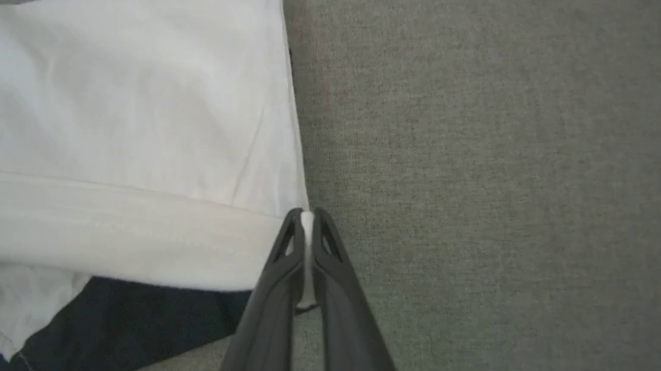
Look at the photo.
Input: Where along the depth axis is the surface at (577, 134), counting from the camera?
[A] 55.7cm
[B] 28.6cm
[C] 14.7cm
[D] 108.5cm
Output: [C] 14.7cm
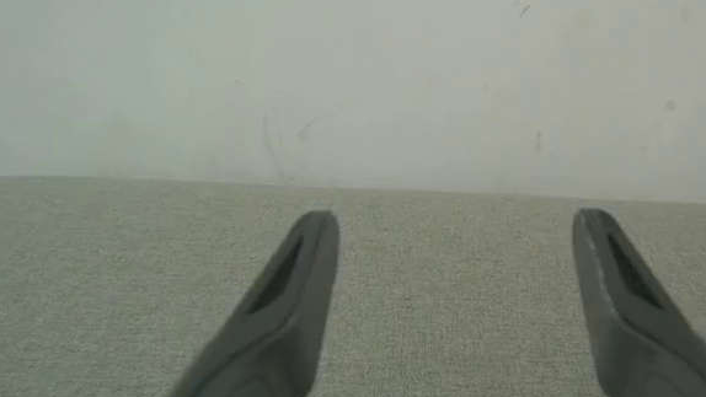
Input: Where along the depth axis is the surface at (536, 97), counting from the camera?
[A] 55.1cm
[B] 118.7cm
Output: [A] 55.1cm
